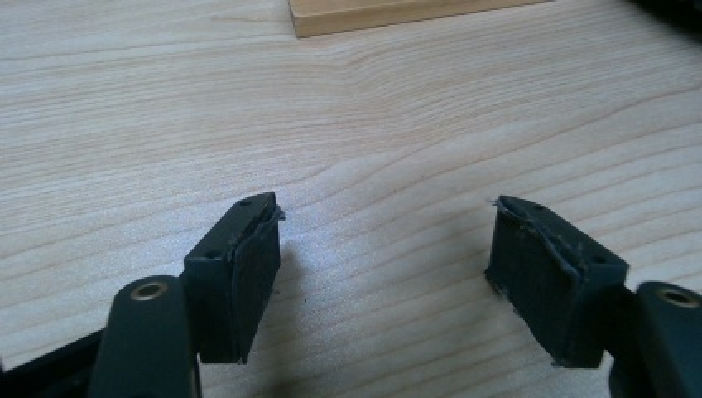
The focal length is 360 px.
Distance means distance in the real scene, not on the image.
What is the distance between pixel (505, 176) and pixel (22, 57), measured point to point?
Roughly 20.1 cm in a straight line.
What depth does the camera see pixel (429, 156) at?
Depth: 12.8 cm.
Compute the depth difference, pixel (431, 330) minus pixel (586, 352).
3.0 cm behind.
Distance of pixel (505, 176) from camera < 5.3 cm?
No
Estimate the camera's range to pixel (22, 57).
15.1 cm.
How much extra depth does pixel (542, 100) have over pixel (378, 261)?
About 3.3 cm further away.
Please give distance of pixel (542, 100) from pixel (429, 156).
roughly 5.5 cm
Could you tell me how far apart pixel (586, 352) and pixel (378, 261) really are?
Estimated: 5.6 cm.
